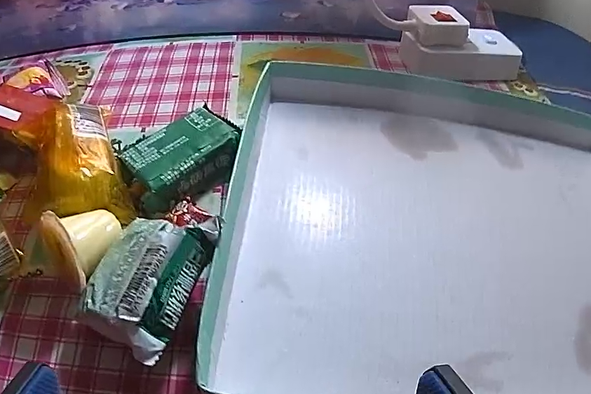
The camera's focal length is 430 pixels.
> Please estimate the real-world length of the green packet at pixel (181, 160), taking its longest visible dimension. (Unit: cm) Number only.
7.6
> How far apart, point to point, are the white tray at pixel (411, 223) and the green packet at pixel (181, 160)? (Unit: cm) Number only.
14.1
